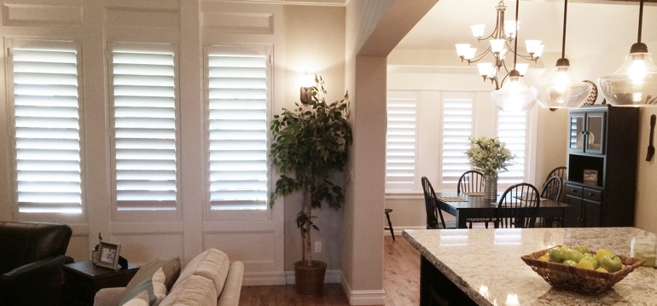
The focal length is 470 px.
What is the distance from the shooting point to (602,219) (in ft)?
16.7

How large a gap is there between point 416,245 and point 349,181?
170cm

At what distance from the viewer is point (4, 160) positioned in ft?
13.5

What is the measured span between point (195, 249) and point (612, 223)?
4363 mm

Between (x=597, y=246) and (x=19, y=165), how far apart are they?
4.48 metres

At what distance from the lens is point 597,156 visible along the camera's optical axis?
5.19 m

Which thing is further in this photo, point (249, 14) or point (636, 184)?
point (636, 184)

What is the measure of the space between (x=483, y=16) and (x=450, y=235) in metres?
3.67

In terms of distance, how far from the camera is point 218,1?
426 cm

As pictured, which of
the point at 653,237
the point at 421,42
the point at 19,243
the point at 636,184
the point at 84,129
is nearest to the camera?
the point at 653,237

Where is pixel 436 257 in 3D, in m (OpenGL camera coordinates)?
(0.52, -0.51, -2.27)

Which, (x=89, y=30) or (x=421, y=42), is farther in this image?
(x=421, y=42)

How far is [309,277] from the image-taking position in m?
4.20

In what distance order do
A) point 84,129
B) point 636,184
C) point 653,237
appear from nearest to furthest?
point 653,237 < point 84,129 < point 636,184

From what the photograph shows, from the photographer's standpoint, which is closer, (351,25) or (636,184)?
(351,25)

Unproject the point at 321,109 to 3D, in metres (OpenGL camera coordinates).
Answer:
(-0.06, 0.38, -4.15)

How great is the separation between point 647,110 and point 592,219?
1288mm

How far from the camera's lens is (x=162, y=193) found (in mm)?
4289

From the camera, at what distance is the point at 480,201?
4.94 m

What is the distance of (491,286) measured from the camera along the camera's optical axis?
185cm

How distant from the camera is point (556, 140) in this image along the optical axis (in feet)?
22.0

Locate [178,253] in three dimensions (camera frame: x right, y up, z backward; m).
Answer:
(-1.39, -0.93, -4.36)

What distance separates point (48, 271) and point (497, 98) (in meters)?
3.18
